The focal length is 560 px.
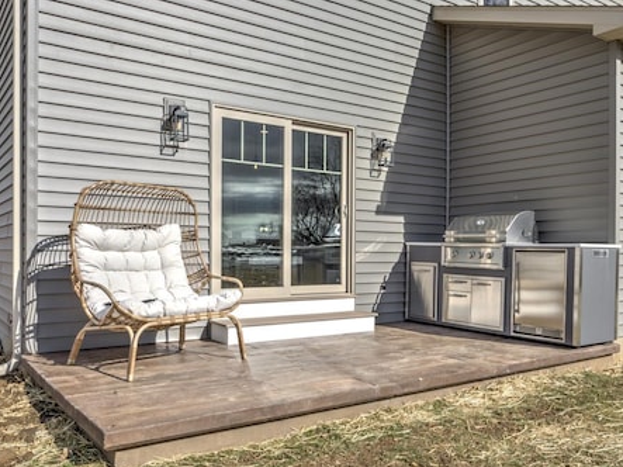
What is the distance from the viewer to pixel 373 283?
5920 millimetres

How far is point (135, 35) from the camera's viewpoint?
4668 mm

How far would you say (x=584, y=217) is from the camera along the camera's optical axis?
16.3 ft

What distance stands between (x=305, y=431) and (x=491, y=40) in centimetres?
476

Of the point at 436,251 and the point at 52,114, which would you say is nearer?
the point at 52,114

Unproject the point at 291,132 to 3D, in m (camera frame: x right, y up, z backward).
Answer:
(-0.18, 0.96, -5.47)

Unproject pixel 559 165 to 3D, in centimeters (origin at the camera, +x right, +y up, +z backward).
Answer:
(238, 66, -520)

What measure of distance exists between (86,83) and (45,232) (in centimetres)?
116

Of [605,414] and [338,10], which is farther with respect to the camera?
[338,10]

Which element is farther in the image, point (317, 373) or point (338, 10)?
point (338, 10)

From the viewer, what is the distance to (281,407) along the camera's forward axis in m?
2.86

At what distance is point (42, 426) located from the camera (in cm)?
302

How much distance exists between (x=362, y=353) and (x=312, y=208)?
6.04 feet

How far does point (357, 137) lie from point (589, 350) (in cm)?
306

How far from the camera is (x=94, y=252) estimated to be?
4115 millimetres

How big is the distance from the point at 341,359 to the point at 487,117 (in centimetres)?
341

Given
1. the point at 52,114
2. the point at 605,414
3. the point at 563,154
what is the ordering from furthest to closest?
the point at 563,154
the point at 52,114
the point at 605,414

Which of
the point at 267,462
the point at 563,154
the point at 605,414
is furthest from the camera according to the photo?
the point at 563,154

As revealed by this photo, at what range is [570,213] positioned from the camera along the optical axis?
5086 mm

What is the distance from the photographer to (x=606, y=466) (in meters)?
2.47

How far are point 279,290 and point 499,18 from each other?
3524 mm

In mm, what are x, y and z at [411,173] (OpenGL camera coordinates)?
(1126, 671, -6239)

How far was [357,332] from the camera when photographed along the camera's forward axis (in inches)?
207
